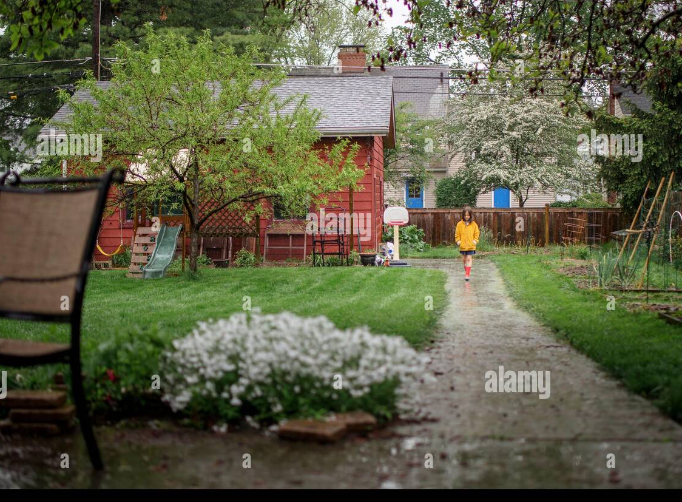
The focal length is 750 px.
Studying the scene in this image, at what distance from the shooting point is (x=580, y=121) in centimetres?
2782

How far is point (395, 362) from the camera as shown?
4616 millimetres

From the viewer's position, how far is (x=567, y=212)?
24277 mm

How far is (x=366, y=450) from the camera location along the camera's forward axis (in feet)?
12.9

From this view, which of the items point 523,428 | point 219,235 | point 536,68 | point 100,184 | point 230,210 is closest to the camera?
point 100,184

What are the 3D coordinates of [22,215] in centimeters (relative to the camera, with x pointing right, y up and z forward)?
(-169, 19, 399)

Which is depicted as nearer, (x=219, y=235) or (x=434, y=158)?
(x=219, y=235)

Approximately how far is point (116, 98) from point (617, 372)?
10.2 metres

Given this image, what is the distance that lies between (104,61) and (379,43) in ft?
49.6

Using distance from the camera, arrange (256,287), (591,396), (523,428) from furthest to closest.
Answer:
(256,287)
(591,396)
(523,428)

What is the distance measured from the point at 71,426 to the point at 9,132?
2633cm

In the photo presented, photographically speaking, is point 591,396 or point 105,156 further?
point 105,156

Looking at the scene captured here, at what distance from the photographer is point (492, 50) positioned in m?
8.39

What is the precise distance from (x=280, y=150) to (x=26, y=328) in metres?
6.54

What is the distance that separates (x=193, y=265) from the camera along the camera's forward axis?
47.8 ft

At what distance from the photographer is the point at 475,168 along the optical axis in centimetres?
2773

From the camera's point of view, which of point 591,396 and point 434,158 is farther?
point 434,158

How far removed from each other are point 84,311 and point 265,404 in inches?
243

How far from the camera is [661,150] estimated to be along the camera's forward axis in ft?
59.5

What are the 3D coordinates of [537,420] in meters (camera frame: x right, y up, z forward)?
(1.19, -1.02, 4.54)

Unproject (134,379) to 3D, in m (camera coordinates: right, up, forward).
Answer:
(-1.27, -0.79, 4.63)

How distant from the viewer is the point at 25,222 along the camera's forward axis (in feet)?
13.0

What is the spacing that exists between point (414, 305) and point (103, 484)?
6711 millimetres
